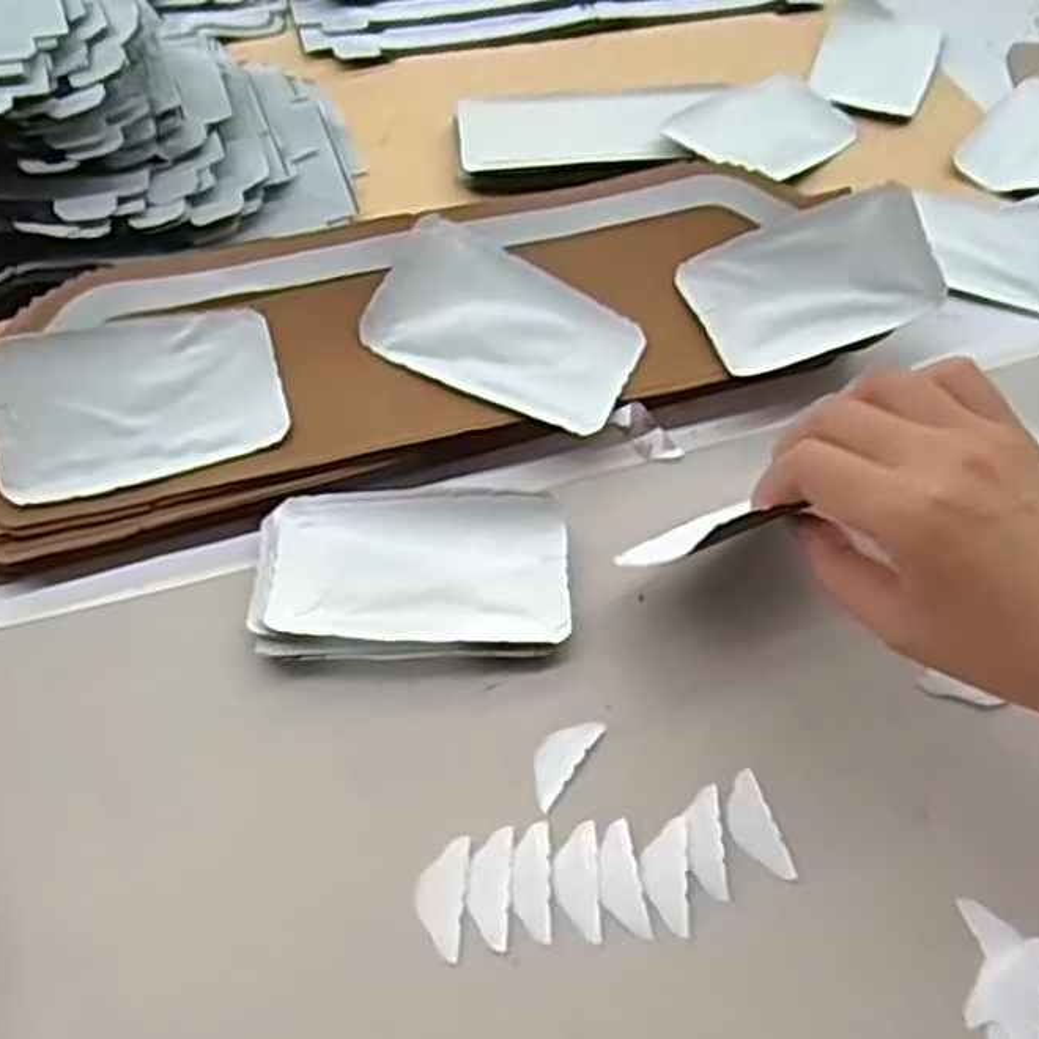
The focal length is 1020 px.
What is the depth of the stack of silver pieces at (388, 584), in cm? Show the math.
Endpoints: (251, 586), (570, 580)
True size ~ 13.2 cm
Size in the image = sqrt((570 - 251)**2 + (586 - 580)**2) = 319 px
Distance from the camera = focal length * true size / size in the image = 1020 * 13.2 / 319 = 42.2 cm
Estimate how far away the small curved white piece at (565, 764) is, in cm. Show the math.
Endpoints: (603, 723), (540, 811)
True size ~ 4.1 cm
Size in the image = sqrt((603 - 540)**2 + (811 - 723)**2) = 108 px
Distance from the camera = focal length * true size / size in the image = 1020 * 4.1 / 108 = 38.7 cm
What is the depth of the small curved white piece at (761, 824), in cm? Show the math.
Endpoints: (742, 769), (792, 881)
True size ~ 4.4 cm
Size in the image = sqrt((792 - 742)**2 + (881 - 769)**2) = 123 px
Distance from the camera = focal length * true size / size in the image = 1020 * 4.4 / 123 = 36.5 cm
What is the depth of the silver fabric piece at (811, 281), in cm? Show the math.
Endpoints: (700, 325), (927, 238)
True size ~ 11.6 cm
Size in the image = sqrt((927 - 700)**2 + (325 - 238)**2) = 243 px
Distance from the camera = focal length * true size / size in the image = 1020 * 11.6 / 243 = 48.7 cm
